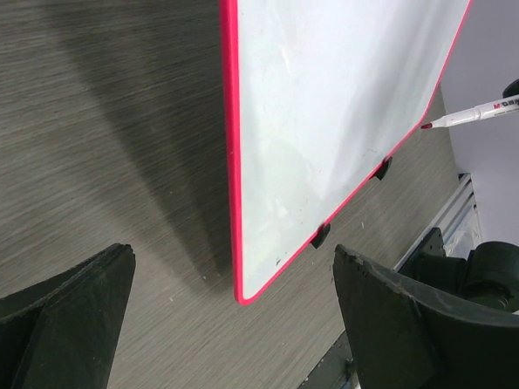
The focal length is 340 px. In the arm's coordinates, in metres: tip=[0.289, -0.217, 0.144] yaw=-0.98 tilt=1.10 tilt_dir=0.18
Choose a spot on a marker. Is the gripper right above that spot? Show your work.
Marker: pixel (490, 108)
Spot straight below the gripper: (124, 247)
Gap right in the picture ≈ 0.175 m
Gap up in the picture ≈ 0.091 m
Picture right, in the arm's axes = (cos(yaw), sin(yaw)) = (cos(-0.98), sin(-0.98)) = (0.557, -0.830)
Picture up, in the arm's axes = (-sin(yaw), cos(yaw)) = (0.830, 0.557)
Move = gap right × picture right + gap up × picture up = 0.175 × (0.557, -0.830) + 0.091 × (0.830, 0.557) = (0.173, -0.095) m
Goal = tip + move = (0.289, -0.217) + (0.173, -0.095) = (0.462, -0.312) m
Distance to move = √(0.173² + (-0.095)²) = 0.197 m
Lined up (within 0.02 m)? 0.197 ≥ 0.02, so no
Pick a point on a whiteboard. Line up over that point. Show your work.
Whiteboard: pixel (331, 80)
Spot straight below the gripper: (124, 247)
Gap right in the picture ≈ 0.088 m
Gap up in the picture ≈ 0.107 m
Picture right, in the arm's axes = (cos(yaw), sin(yaw)) = (cos(-0.98), sin(-0.98)) = (0.557, -0.830)
Picture up, in the arm's axes = (-sin(yaw), cos(yaw)) = (0.830, 0.557)
Move = gap right × picture right + gap up × picture up = 0.088 × (0.557, -0.830) + 0.107 × (0.830, 0.557) = (0.138, -0.013) m
Goal = tip + move = (0.289, -0.217) + (0.138, -0.013) = (0.427, -0.230) m
Distance to move = √(0.138² + (-0.013)²) = 0.139 m
Lined up before the move (within 0.02 m)? 0.139 ≥ 0.02, so no
